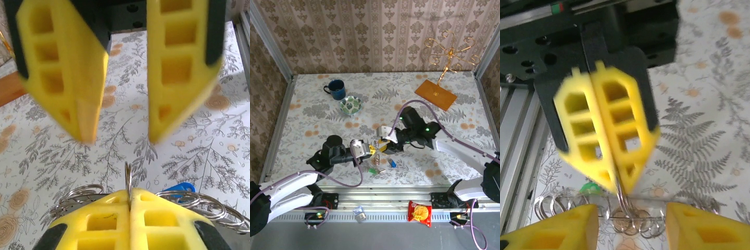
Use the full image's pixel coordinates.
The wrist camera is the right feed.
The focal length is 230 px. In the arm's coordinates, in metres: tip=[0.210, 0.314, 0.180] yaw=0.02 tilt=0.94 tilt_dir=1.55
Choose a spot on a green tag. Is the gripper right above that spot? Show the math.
Green tag: pixel (589, 187)
Where the gripper would land: (624, 237)
Error right in the picture ≈ -0.040 m
Error up in the picture ≈ 0.053 m
Picture right, in the arm's axes = (cos(yaw), sin(yaw)) = (cos(0.02), sin(0.02)) = (1.000, 0.020)
Picture up, in the arm's axes = (-sin(yaw), cos(yaw)) = (-0.020, 1.000)
Move = error right × picture right + error up × picture up = -0.040 × (1.000, 0.020) + 0.053 × (-0.020, 1.000) = (-0.041, 0.052) m
Goal = tip + move = (0.210, 0.314) + (-0.041, 0.052) = (0.169, 0.366) m
Distance to move = √((-0.041)² + 0.052²) = 0.066 m
Lined up (within 0.02 m)? 0.066 ≥ 0.02, so no
